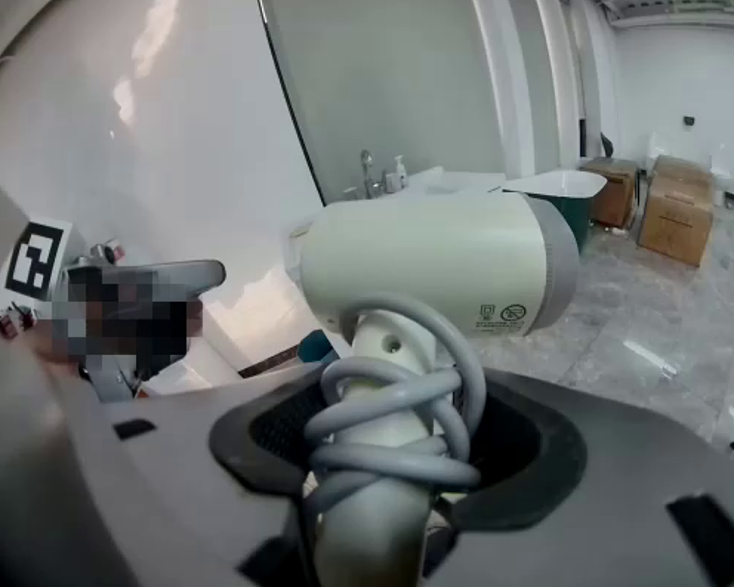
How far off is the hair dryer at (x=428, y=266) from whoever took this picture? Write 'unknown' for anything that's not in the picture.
76 mm.
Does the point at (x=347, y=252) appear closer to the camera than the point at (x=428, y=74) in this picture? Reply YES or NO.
YES.
